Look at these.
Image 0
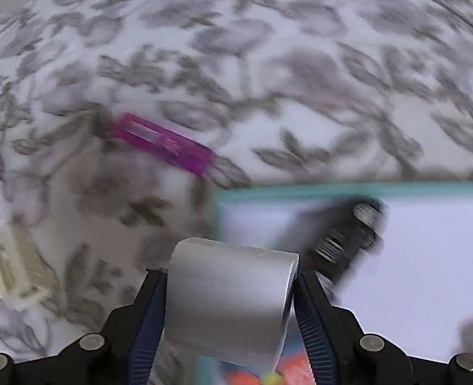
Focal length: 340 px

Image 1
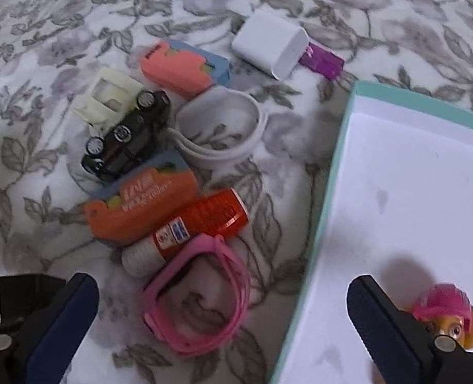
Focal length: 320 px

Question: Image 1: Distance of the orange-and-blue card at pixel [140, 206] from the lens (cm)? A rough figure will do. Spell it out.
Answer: Seventeen centimetres.

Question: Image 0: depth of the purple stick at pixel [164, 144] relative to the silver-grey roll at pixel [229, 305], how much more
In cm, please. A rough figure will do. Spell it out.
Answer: Twelve centimetres.

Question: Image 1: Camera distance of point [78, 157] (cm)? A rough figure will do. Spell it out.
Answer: Twenty-two centimetres.

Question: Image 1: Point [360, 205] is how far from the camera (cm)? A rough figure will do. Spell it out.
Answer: Eighteen centimetres.

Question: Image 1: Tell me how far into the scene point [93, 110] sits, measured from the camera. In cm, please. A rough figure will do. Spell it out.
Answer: Twenty-one centimetres.

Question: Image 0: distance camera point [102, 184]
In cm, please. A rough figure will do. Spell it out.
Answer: Twenty-three centimetres.

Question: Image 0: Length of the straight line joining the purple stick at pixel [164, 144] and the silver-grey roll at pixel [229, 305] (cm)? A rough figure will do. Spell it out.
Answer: Fourteen centimetres.

